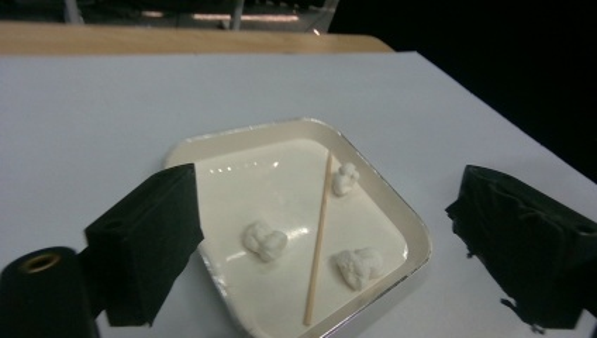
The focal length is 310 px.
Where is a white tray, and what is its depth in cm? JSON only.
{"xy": [259, 164], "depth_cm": 24.0}
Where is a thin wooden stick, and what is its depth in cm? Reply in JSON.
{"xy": [328, 165], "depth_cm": 26.1}
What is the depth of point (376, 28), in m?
1.057
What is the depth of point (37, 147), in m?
0.195
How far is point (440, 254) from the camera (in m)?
0.234
